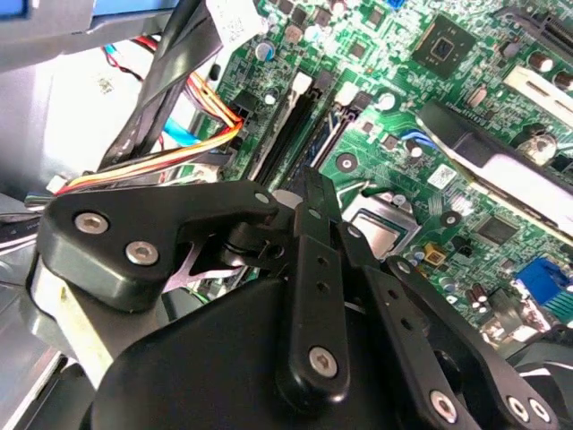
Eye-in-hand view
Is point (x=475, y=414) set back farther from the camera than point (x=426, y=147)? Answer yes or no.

No

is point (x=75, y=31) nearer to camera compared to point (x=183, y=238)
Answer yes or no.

Yes

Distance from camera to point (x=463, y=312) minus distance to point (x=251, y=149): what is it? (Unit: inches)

~2.4 inches

